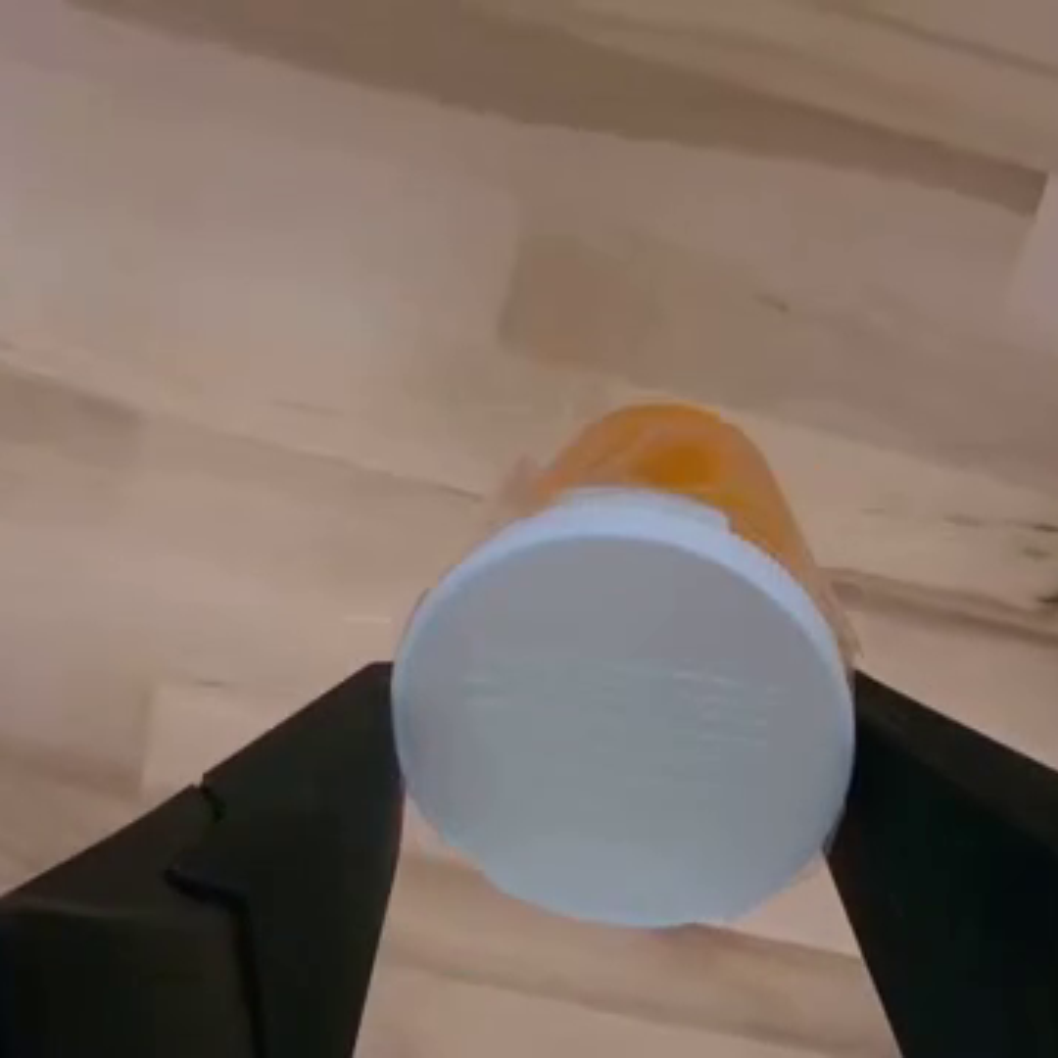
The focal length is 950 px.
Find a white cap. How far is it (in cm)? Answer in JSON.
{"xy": [627, 689], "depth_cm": 8.4}
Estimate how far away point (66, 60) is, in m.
0.277
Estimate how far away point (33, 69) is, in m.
0.278
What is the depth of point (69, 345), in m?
0.298
